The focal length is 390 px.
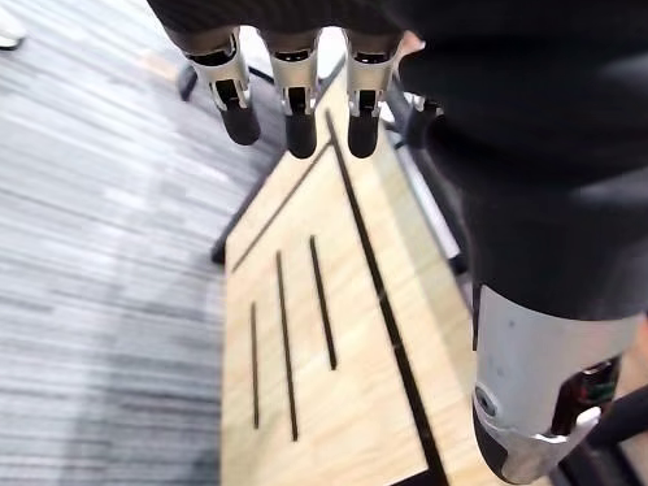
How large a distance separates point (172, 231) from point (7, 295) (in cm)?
33.7

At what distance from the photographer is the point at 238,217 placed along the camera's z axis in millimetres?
842

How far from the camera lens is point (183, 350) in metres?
0.775

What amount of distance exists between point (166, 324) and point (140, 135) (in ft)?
1.759

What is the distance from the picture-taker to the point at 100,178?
89.6cm

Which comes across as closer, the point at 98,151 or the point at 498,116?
the point at 498,116

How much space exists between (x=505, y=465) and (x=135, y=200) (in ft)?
3.130

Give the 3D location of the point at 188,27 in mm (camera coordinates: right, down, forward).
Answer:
(-29, -47, 88)

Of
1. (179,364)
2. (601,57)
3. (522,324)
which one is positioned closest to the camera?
(601,57)

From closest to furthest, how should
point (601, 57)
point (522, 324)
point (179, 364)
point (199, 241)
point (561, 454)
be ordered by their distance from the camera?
1. point (601, 57)
2. point (522, 324)
3. point (561, 454)
4. point (179, 364)
5. point (199, 241)

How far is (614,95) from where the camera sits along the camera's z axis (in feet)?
0.148

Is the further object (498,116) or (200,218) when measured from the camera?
(200,218)

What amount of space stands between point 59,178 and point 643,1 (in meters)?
0.986

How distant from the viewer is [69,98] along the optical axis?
0.976m

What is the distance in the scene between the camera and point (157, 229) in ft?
2.978

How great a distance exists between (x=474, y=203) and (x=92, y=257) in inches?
33.48

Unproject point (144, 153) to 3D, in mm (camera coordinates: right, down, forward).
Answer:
(-450, -224, 1017)

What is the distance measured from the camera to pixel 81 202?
832mm

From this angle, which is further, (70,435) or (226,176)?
(226,176)

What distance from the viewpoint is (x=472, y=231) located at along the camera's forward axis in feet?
0.242

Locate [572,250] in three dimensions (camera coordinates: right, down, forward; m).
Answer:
(0.039, 0.001, 0.061)

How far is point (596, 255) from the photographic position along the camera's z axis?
0.060 meters

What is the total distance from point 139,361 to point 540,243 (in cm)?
77.5
